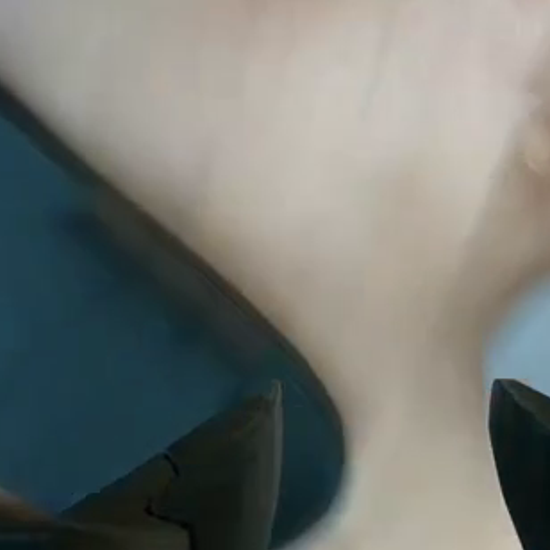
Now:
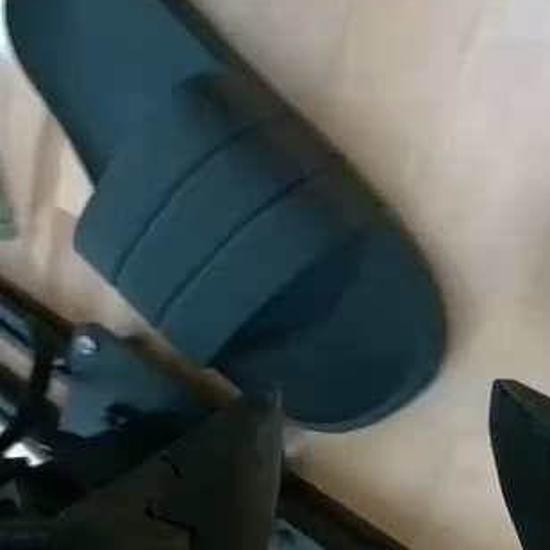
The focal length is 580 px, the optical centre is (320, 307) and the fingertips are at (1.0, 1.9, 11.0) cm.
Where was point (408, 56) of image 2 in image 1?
[279, 180]
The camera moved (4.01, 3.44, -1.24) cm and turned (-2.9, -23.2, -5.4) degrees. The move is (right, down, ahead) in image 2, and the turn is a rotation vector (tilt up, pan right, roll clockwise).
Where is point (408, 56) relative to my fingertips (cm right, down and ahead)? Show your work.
Same point in image 1: (279, 180)
Lens distortion: small
With the camera's turn undone = (279, 180) rotated by (2.9, 23.2, 5.4) degrees = (537, 148)
Disparity in x = 537 - 408 = 129 px
Pixels from centre = 537 - 320 = 217 px
Depth = (focal length · move right - pixels from centre · move ahead) / disparity = (580 · 4.01 - 217 · (-1.24)) / 129 = (2325.8 - (-269.08)) / 129 = 2594.88 / 129 = 20.1 cm
Right of the camera = (x - centre x) · depth / focal length = (408 - 320) · 20.1 / 580 = 3.0 cm
Down from the camera = (y - centre y) · depth / focal length = (56 - 307) · 20.1 / 580 = -8.7 cm
Offset = (right, down, depth) - fingertips = (3.0, -8.7, 20.1) - (1.0, 1.9, 11.0) = (2.0, -10.6, 9.1) cm
Between the fingers? no
